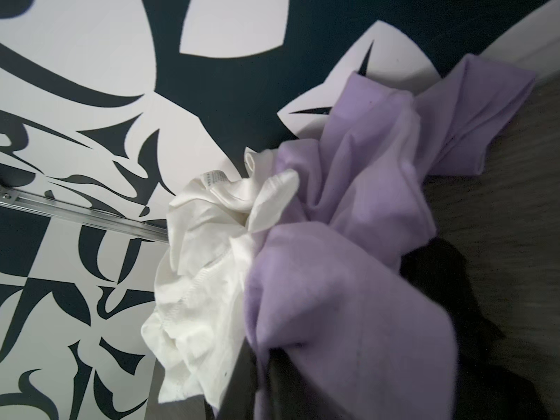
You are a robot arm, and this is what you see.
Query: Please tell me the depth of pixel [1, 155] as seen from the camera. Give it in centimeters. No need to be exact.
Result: roughly 34 cm
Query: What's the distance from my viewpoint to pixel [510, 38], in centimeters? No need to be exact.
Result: roughly 16 cm
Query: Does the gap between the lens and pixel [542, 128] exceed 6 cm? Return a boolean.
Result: true
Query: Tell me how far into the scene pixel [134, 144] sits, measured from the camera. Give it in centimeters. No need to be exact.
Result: roughly 30 cm
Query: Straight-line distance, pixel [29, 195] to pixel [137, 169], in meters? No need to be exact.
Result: roughly 0.34 m
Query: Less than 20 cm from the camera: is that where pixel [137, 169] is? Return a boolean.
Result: false
